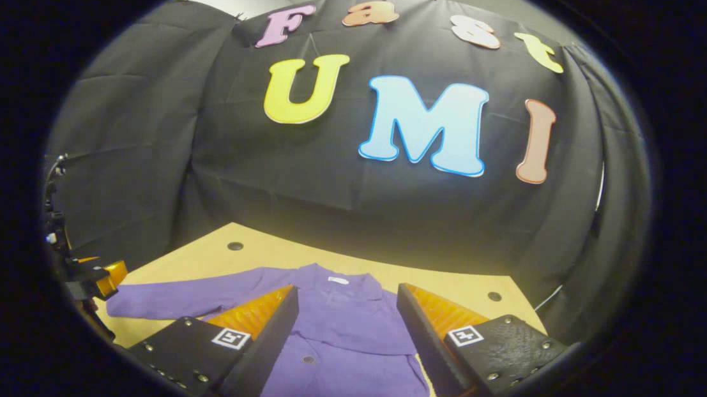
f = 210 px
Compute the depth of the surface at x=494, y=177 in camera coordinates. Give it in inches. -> 18.7 in
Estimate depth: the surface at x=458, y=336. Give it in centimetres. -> 6.2 cm
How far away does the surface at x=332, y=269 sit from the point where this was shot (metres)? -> 0.533 m
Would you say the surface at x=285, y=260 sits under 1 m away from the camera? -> Yes
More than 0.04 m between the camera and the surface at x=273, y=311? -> Yes
